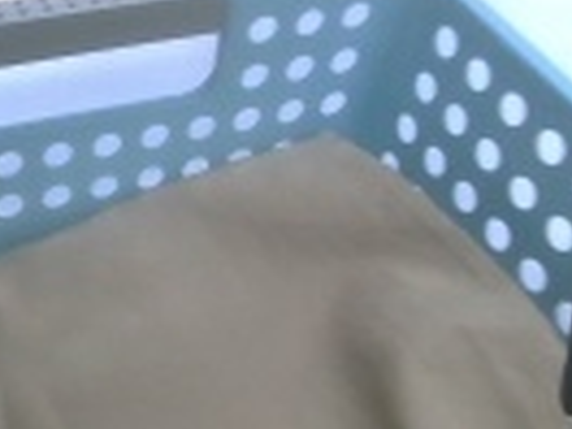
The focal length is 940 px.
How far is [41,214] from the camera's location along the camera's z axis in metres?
0.27

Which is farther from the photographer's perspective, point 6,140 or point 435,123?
point 435,123

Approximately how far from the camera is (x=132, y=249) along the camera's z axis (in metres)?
0.26

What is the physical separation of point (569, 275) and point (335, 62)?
86 millimetres

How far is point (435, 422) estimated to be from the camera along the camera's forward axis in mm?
223

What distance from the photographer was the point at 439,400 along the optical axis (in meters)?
0.23

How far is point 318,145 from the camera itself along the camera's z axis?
284 millimetres

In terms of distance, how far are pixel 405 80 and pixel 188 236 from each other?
7.8cm

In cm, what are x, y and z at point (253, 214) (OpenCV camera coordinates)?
(-1.0, 0.0, 27.2)

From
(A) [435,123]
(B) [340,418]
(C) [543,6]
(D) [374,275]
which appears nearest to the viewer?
(B) [340,418]

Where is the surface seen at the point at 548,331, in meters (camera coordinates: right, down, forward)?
(0.058, 0.027, 0.239)

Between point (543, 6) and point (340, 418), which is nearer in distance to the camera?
point (340, 418)

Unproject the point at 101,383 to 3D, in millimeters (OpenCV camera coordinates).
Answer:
(-46, 42, 233)

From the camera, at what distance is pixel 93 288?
0.832ft

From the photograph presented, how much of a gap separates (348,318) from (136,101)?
0.08m

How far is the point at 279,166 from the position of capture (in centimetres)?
27.9

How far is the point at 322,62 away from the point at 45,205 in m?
0.09

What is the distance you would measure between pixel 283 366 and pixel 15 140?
0.09 metres

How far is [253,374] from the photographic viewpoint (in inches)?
9.59

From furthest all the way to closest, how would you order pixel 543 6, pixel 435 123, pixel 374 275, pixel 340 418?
pixel 543 6 → pixel 435 123 → pixel 374 275 → pixel 340 418

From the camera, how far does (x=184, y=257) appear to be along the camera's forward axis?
10.38 inches

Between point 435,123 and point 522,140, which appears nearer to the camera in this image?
point 522,140
